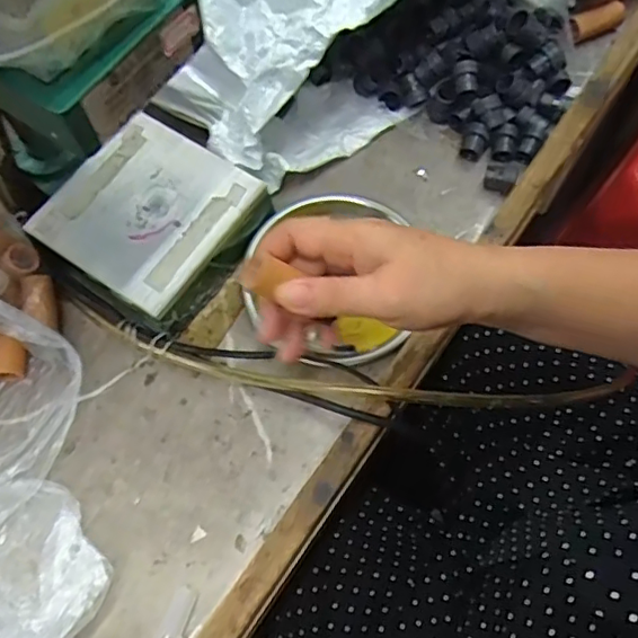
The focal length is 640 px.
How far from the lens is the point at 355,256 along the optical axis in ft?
1.073

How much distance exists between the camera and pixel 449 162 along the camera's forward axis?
1.652 ft

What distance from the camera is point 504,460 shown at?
50.0 centimetres

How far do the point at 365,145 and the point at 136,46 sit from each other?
0.254 m

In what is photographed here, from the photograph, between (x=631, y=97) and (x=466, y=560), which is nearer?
(x=466, y=560)

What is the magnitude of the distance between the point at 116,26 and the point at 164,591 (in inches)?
12.42

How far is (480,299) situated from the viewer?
32.4 centimetres

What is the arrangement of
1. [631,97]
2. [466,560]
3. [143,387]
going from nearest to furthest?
[143,387] < [466,560] < [631,97]

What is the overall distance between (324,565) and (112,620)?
16.7 cm

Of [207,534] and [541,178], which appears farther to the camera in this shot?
[541,178]

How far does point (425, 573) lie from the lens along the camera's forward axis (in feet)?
1.550

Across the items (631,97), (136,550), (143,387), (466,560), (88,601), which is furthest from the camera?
(631,97)

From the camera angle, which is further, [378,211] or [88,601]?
[378,211]

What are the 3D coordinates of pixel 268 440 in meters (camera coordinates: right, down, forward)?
(-0.033, 0.080, 0.423)

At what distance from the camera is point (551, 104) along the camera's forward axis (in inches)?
19.82

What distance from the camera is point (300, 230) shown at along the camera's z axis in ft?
1.105

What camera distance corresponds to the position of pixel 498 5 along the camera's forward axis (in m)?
0.501

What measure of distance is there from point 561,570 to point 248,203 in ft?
0.980

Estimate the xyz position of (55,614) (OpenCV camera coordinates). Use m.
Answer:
(-0.146, 0.164, 0.353)

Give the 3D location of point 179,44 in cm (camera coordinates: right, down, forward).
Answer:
(-6.7, -13.3, 30.9)

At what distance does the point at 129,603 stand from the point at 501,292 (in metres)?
0.285

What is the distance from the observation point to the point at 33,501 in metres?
0.403

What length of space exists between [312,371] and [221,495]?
99mm
